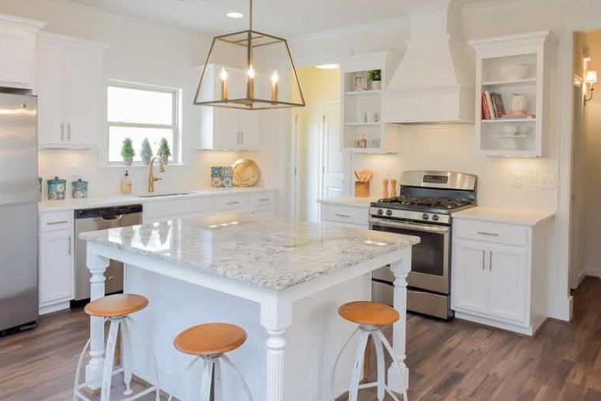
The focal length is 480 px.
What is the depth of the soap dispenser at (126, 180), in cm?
497.3
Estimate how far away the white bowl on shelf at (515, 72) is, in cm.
408.2
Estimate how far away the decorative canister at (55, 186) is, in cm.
436.3
